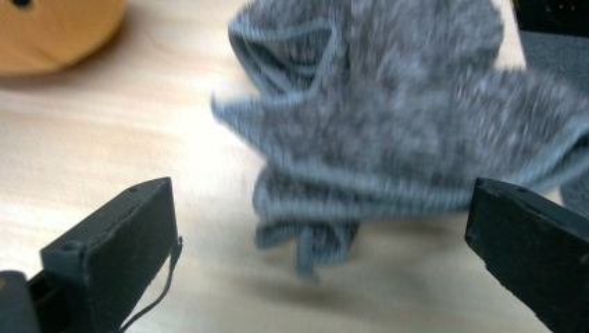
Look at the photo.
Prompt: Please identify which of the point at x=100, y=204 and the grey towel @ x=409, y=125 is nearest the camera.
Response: Looks like the grey towel @ x=409, y=125.

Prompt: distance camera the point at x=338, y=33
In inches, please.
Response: Looks like 4.9 in.

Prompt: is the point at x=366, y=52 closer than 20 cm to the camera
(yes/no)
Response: yes

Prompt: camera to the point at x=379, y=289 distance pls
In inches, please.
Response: That's 4.4 in.

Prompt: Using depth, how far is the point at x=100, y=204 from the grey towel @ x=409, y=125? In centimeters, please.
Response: roughly 12.5 cm

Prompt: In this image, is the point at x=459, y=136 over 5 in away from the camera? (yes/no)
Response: no

